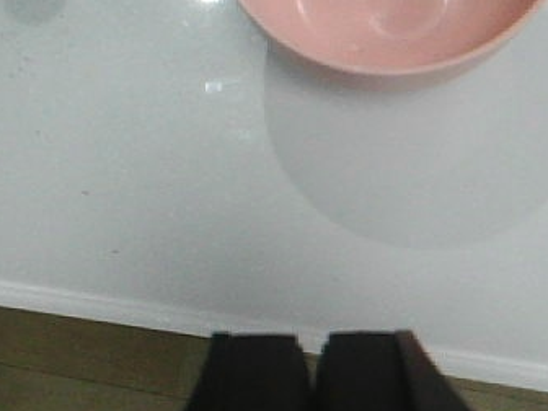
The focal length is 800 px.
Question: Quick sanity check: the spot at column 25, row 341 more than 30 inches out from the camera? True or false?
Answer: True

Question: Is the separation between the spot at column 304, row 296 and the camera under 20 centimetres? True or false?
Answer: False

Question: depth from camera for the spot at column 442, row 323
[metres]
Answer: It's 0.316 metres away.

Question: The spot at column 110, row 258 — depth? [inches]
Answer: Estimated at 13.2 inches.

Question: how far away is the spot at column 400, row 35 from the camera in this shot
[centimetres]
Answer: Looks like 34.0 centimetres.

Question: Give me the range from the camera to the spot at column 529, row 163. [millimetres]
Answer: Close to 332 millimetres.

